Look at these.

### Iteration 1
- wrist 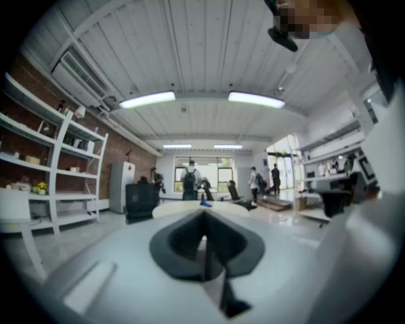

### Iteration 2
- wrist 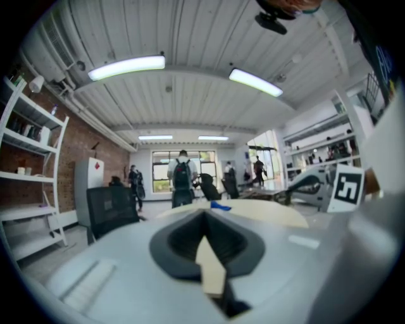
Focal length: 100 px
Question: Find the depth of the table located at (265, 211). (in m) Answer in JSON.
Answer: {"answer_m": 0.60}

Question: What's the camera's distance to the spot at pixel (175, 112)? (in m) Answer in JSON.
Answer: {"answer_m": 2.55}

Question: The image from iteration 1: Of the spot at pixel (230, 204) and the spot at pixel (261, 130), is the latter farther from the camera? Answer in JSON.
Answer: {"answer": true}

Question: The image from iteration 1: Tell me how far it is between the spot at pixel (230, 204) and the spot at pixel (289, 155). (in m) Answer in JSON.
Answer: {"answer_m": 6.96}

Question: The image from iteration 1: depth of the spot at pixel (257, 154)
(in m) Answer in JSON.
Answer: {"answer_m": 4.98}

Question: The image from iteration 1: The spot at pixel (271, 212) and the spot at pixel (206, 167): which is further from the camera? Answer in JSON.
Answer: {"answer": "spot at pixel (206, 167)"}

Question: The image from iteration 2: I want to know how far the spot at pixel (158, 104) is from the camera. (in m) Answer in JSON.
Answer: {"answer_m": 2.09}

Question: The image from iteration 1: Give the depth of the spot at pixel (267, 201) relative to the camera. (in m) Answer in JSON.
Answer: {"answer_m": 3.50}

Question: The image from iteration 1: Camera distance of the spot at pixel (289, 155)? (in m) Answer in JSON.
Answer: {"answer_m": 5.26}

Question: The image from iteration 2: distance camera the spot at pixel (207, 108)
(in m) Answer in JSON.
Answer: {"answer_m": 2.49}

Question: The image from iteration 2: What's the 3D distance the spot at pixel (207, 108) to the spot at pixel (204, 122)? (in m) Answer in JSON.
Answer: {"answer_m": 0.73}

